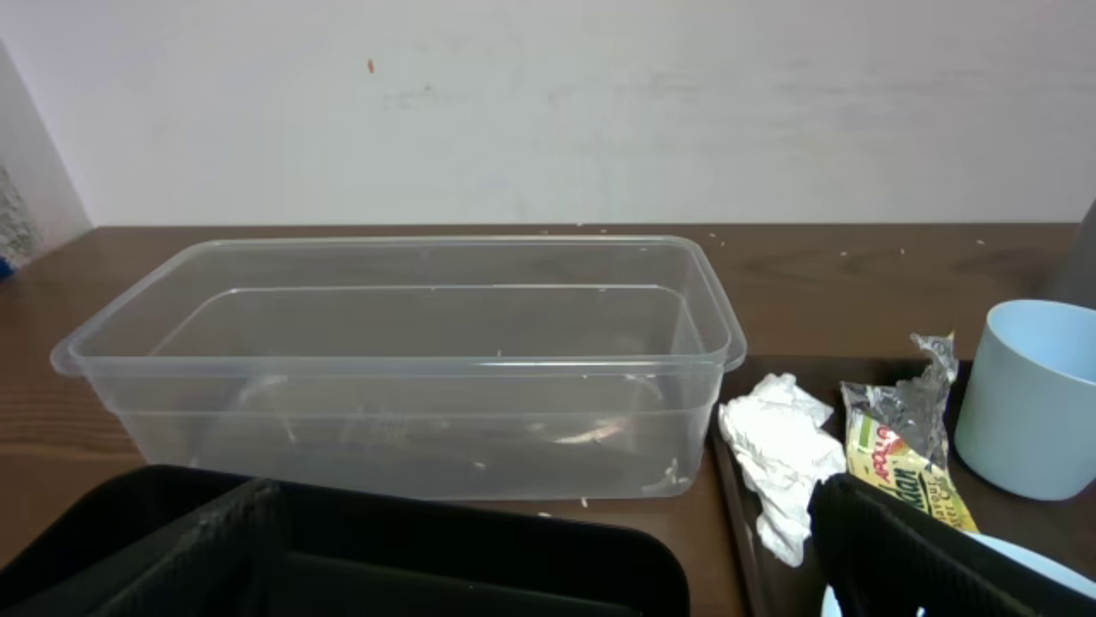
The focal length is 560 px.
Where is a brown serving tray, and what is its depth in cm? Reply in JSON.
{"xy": [1045, 525], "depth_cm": 27.4}
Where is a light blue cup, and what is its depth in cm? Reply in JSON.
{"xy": [1024, 431], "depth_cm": 26.6}
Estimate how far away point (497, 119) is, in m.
0.561
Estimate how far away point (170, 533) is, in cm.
7.0
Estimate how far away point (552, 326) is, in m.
0.375
